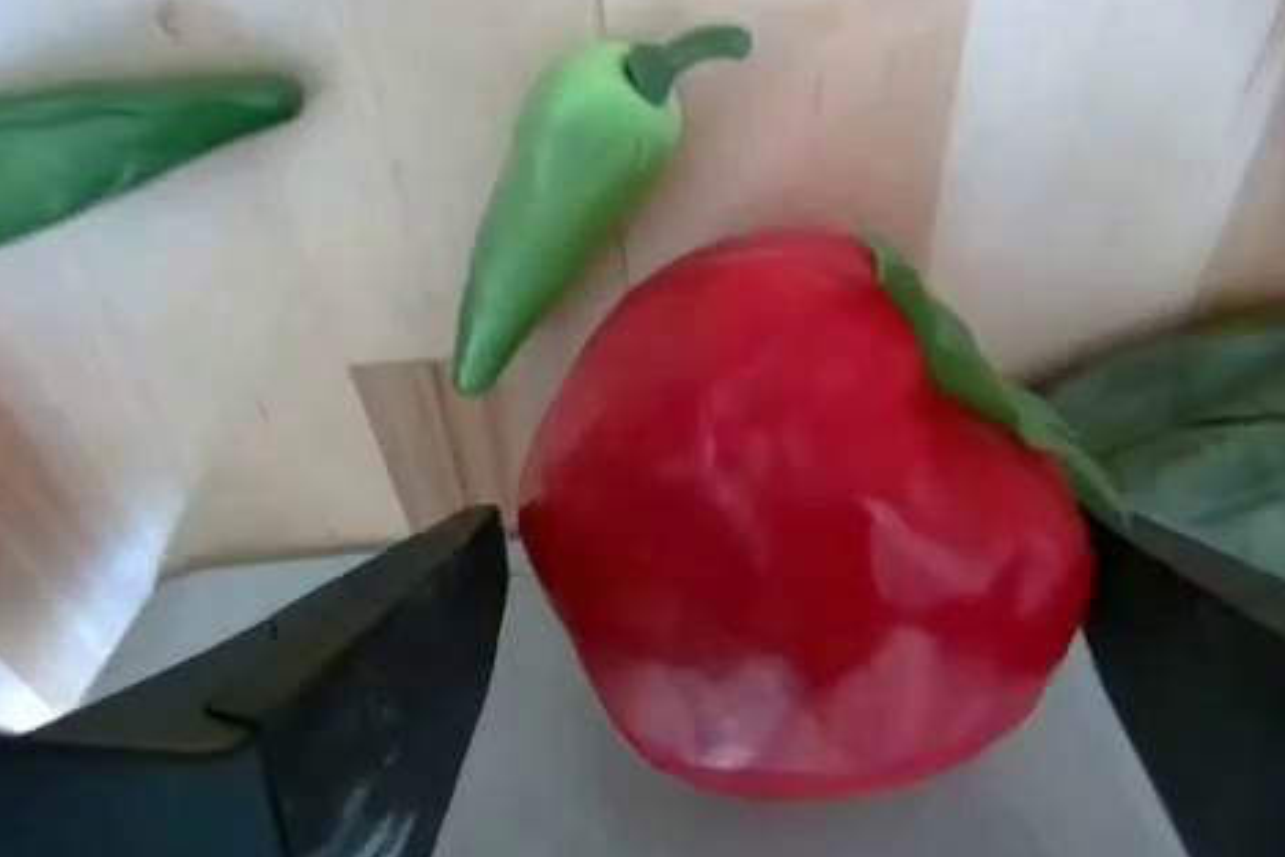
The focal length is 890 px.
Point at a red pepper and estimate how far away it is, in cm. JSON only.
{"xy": [808, 506], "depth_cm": 8.3}
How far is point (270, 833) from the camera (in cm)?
6.0
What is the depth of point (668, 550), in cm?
8.8
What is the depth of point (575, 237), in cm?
11.0
